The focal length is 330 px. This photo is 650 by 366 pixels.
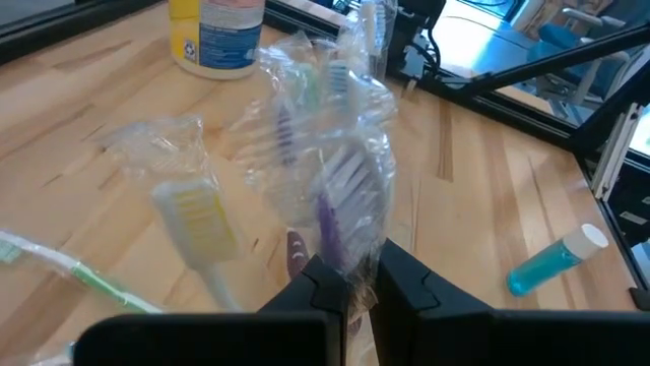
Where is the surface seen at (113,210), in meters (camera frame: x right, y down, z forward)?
(-0.169, 0.020, 0.258)

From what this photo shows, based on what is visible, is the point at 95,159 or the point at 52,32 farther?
the point at 52,32

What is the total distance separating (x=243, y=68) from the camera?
0.413 m

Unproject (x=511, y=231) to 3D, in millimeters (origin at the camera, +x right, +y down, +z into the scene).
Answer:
(215, 52, 381)

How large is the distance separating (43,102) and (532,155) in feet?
2.080

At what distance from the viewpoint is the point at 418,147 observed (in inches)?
17.34

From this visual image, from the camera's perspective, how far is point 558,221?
1.381ft

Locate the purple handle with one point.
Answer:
(327, 229)

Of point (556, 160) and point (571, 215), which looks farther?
point (556, 160)

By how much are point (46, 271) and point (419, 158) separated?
382mm

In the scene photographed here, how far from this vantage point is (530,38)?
12.108 feet

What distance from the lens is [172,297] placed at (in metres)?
0.229

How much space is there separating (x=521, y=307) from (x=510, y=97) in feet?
1.397

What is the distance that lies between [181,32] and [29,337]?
1.047 feet

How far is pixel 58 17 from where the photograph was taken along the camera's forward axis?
379mm

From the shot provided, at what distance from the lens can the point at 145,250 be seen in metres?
0.245

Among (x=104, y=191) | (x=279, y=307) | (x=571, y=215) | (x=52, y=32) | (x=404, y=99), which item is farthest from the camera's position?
(x=404, y=99)

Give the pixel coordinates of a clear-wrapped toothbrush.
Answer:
(330,153)

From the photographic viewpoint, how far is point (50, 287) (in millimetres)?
211
